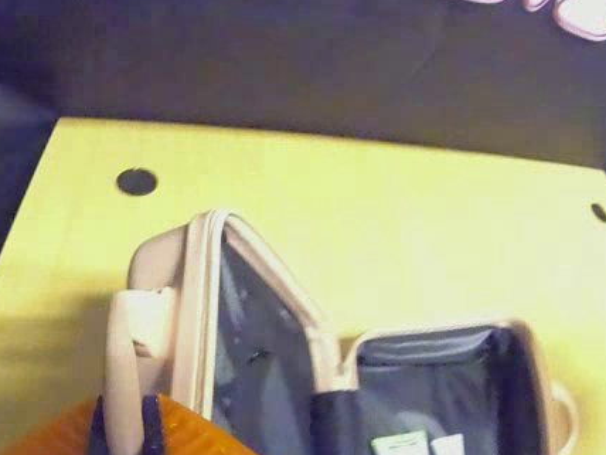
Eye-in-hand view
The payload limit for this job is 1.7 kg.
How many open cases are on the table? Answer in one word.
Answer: One
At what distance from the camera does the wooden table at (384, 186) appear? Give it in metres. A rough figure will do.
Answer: 0.68
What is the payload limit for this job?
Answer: 1.7 kg
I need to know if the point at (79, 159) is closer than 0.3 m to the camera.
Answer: no
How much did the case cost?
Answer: The photo can't tell me its price.
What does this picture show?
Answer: An open, pale pinkish case with a dark lining sits on a light wood-coloured table, with part of an orange gripper at the bottom edge.
